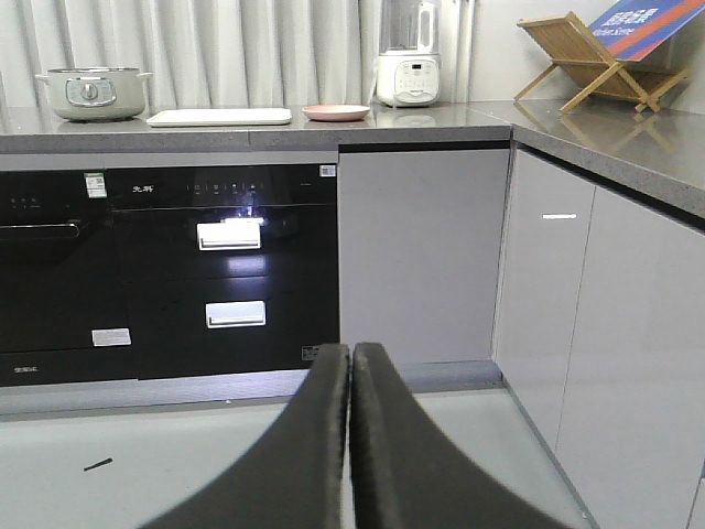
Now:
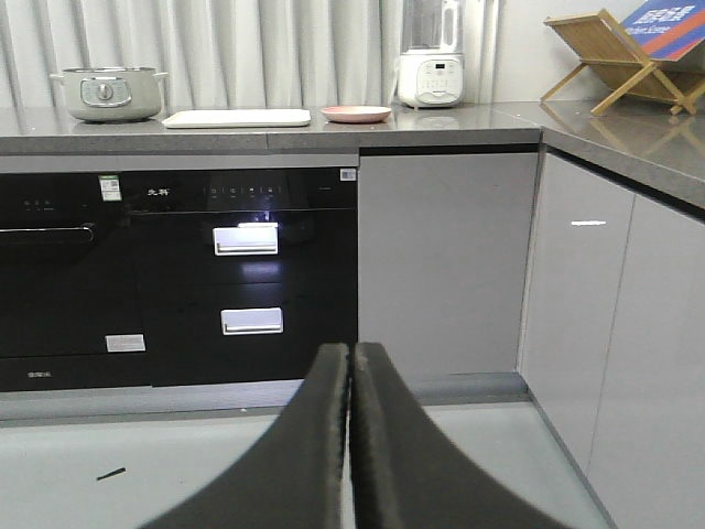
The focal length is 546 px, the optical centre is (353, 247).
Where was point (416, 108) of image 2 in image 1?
[395, 107]
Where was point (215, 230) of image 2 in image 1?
[199, 226]
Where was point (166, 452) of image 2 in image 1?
[153, 443]
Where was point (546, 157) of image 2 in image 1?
[517, 153]
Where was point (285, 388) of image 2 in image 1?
[268, 379]
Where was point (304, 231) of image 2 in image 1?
[286, 226]
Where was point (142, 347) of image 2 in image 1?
[128, 341]
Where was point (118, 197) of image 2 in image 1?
[103, 194]
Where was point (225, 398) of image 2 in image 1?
[210, 390]
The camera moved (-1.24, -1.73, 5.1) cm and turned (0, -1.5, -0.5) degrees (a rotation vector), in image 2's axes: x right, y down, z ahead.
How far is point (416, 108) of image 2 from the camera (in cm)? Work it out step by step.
In image 1: (395, 107)
Lens distortion: small
Without the rotation = (395, 107) rotated by (0, 1.5, 0.5) degrees = (411, 107)
Parallax in x = 411 - 416 = -5 px, too small to triangulate
Estimated depth: about 177.5 cm
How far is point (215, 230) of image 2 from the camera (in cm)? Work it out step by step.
In image 1: (199, 226)
Lens distortion: small
Without the rotation = (199, 226) rotated by (0, 1.5, 0.5) degrees = (215, 225)
Parallax in y = 225 - 230 = -5 px, too small to triangulate
Estimated depth: about 141.3 cm
